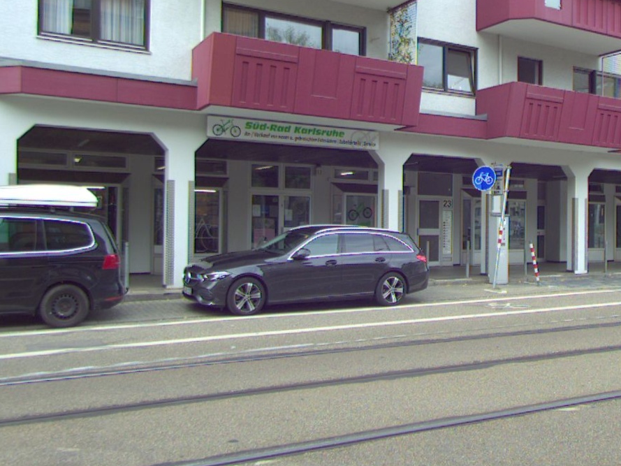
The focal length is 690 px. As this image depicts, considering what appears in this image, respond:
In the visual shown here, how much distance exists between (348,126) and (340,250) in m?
4.08

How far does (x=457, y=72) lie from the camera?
18.9 metres

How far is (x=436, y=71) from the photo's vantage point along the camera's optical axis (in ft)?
65.0

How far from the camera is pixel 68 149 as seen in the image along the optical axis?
17170 mm

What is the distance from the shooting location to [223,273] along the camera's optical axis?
1172 centimetres

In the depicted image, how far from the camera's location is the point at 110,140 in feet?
57.3

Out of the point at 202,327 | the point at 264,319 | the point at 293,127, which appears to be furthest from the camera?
the point at 293,127

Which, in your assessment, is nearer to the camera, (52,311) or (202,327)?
(202,327)

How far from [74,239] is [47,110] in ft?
10.7

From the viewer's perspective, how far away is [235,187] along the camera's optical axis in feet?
61.9

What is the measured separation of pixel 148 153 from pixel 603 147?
501 inches

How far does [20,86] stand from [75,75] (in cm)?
90

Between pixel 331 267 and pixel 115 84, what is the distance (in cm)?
513

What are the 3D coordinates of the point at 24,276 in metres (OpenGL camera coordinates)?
(-4.11, -0.60, -10.71)

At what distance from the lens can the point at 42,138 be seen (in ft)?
55.2

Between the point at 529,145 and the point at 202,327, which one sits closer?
the point at 202,327

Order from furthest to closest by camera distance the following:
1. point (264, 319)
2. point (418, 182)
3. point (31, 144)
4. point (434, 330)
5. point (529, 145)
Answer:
point (418, 182)
point (529, 145)
point (31, 144)
point (264, 319)
point (434, 330)

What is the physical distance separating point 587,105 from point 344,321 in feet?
35.2

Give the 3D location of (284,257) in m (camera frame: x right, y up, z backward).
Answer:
(-0.42, -0.41, -12.23)

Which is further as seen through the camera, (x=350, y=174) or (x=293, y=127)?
(x=350, y=174)

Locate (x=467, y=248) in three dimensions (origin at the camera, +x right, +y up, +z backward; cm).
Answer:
(513, -48, -2195)

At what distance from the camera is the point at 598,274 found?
58.5 feet

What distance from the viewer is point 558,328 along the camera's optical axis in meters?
9.03
